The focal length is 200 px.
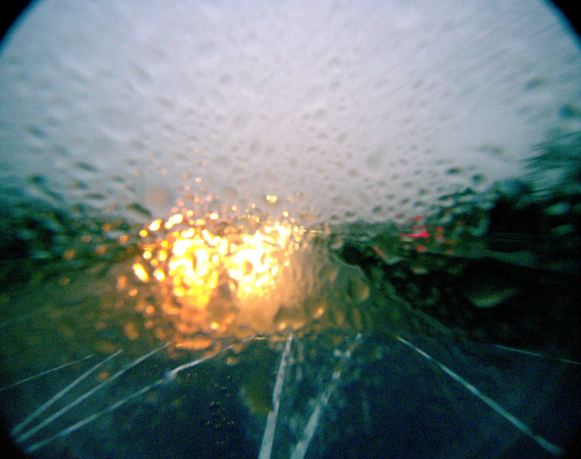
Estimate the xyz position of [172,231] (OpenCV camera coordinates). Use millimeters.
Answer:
(-45928, -199, 78379)

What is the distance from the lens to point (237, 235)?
44.8m

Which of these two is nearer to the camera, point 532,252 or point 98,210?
point 532,252

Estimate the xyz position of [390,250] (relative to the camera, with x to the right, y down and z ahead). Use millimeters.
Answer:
(4208, 774, 8681)

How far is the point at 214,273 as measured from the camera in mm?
8207

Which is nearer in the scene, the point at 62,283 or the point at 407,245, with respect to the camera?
the point at 407,245

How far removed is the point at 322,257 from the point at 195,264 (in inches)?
271

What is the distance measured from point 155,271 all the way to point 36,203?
4492cm

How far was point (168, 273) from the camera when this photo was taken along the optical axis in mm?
8557

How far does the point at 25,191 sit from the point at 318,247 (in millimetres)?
46621

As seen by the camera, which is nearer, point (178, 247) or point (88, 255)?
point (88, 255)

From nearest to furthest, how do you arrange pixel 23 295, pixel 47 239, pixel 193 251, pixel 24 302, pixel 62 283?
pixel 24 302 < pixel 23 295 < pixel 62 283 < pixel 193 251 < pixel 47 239

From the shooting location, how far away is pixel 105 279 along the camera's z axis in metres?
7.82

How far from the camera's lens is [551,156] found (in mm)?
24219

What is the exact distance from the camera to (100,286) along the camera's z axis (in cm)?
695

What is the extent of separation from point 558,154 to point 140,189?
44.6 metres

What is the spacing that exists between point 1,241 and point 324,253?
2576 cm

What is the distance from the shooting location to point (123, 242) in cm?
3568

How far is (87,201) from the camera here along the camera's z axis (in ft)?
196

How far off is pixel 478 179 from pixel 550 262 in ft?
77.6

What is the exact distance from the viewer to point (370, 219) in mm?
49070

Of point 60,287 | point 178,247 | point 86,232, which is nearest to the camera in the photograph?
point 60,287

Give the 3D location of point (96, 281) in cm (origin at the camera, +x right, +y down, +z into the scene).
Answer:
(-723, 182, 754)
